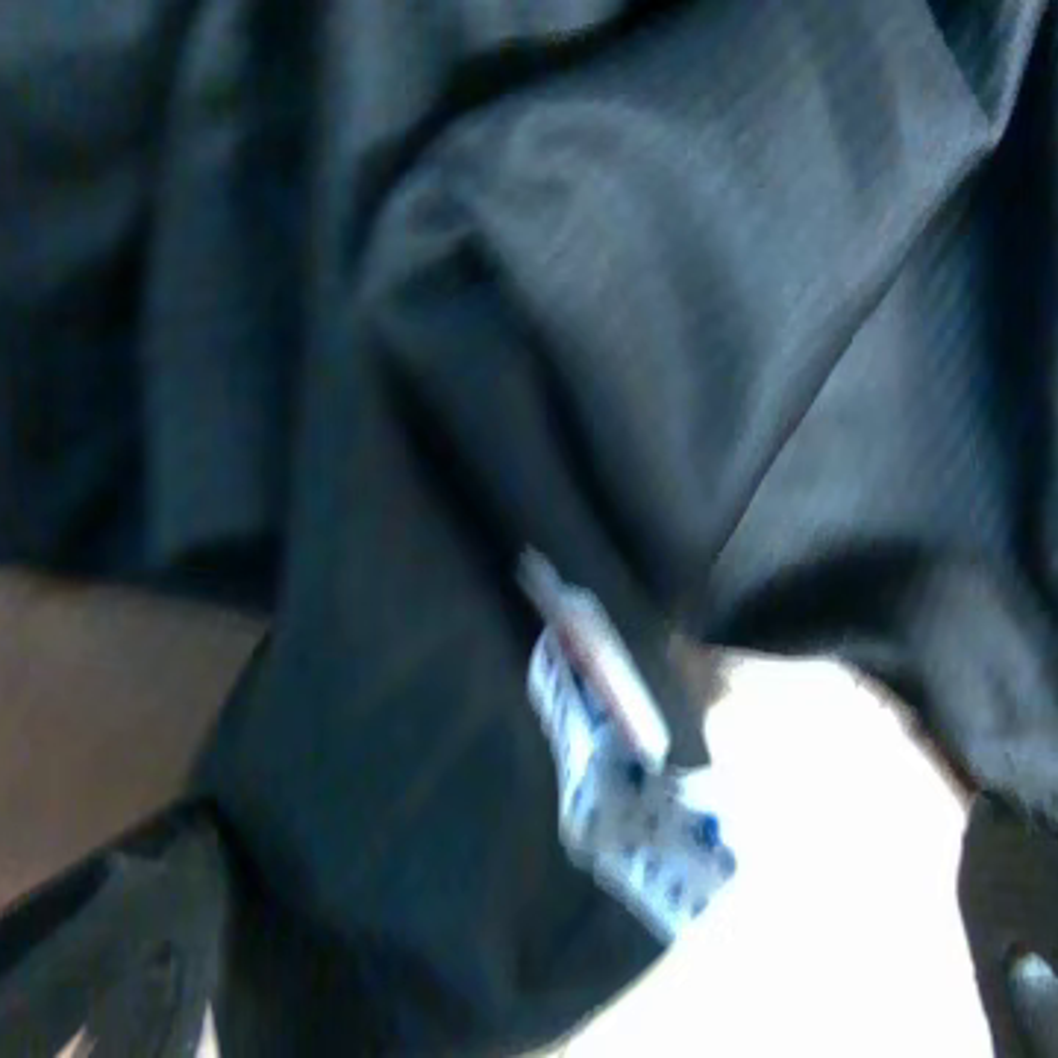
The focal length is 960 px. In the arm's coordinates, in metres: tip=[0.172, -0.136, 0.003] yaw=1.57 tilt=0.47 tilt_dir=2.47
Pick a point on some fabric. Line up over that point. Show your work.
Fabric: pixel (950, 324)
Where the gripper would land: (576, 866)
Offset right in the image: about 0.054 m
Offset up in the image: about 0.059 m
Image right, in the arm's axes = (cos(yaw), sin(yaw)) = (cos(1.57), sin(1.57)) = (0.001, 1.000)
Image up, in the arm's axes = (-sin(yaw), cos(yaw)) = (-1.000, 0.001)
Move = offset right * image right + offset up * image up = 0.054 * (0.001, 1.000) + 0.059 * (-1.000, 0.001) = (-0.059, 0.054) m
New position = tip + move = (0.172, -0.136) + (-0.059, 0.054) = (0.113, -0.082) m
Distance to move = sqrt((-0.059)^2 + 0.054^2) = 0.080 m
Already lined up (within 0.02 m)? 0.080 >= 0.02, so no
